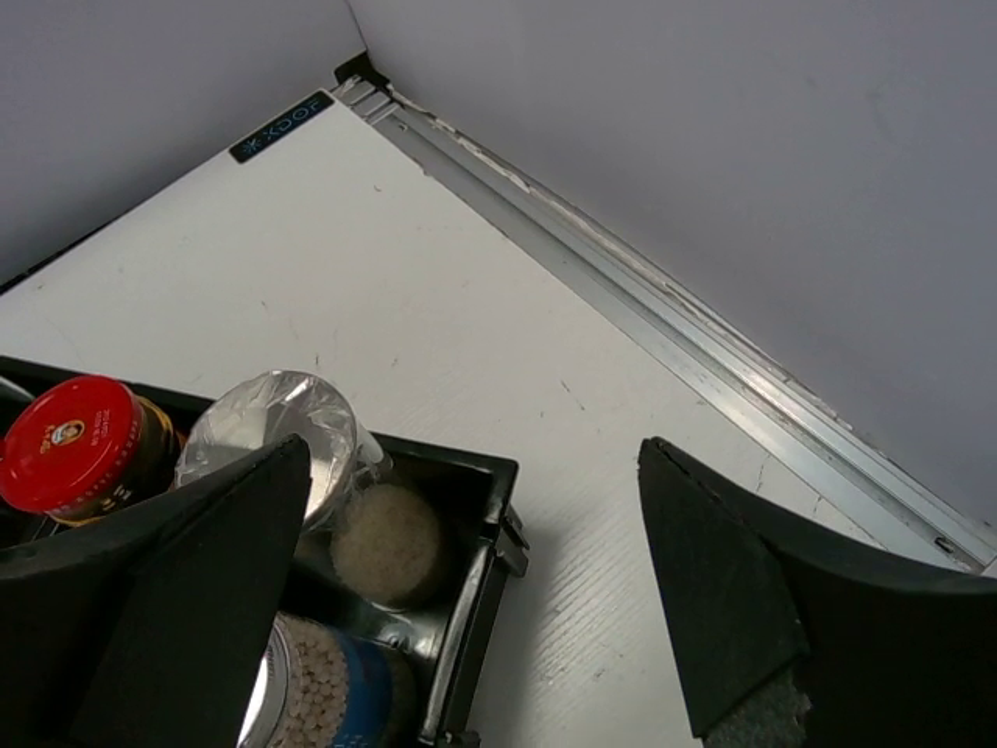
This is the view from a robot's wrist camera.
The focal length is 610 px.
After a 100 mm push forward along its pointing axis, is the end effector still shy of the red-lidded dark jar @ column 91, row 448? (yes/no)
no
